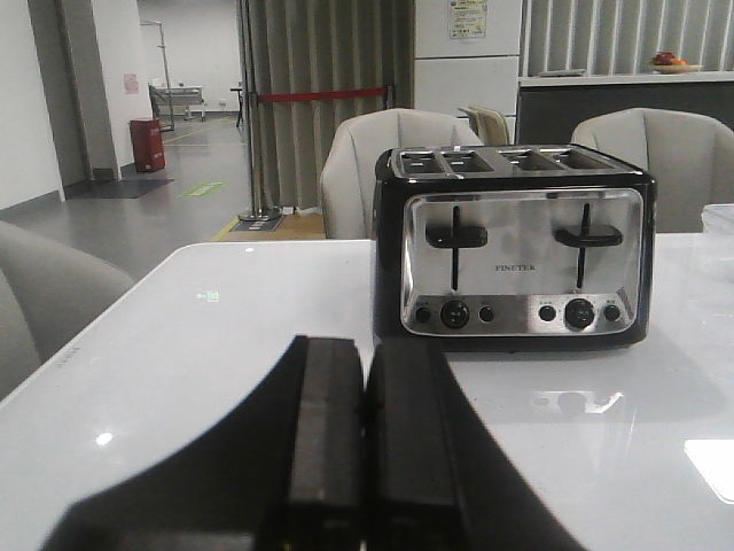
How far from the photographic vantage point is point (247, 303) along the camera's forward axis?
70.1cm

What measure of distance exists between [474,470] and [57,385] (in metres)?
0.555

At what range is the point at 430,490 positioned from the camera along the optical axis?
2.81 inches

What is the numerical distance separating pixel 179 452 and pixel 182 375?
0.498 m

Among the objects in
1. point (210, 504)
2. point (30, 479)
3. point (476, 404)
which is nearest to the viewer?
point (210, 504)

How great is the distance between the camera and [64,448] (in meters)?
0.438

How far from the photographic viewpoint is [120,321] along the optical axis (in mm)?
663

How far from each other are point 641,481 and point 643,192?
247mm

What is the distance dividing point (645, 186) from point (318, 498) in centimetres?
50.9

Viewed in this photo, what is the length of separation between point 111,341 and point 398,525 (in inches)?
24.31

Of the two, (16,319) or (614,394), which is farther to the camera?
(16,319)

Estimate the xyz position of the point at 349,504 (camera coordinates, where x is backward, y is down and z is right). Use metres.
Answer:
(-0.071, 0.032, -0.002)

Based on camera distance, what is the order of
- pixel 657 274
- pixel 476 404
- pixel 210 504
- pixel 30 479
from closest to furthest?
pixel 210 504 → pixel 30 479 → pixel 476 404 → pixel 657 274

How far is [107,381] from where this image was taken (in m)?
0.532

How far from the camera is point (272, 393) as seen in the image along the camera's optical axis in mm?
93

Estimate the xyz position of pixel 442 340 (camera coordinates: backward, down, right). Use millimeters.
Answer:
(-537, 86, 71)

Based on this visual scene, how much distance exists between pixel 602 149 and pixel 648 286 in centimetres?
92.7

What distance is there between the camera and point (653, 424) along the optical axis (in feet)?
1.457

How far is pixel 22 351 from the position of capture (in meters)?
0.686

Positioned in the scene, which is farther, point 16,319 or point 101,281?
point 101,281

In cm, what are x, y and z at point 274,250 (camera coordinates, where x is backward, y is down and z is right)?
(-90.5, 0.1, -15.0)

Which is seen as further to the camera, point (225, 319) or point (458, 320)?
point (225, 319)

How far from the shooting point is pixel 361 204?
1.556m
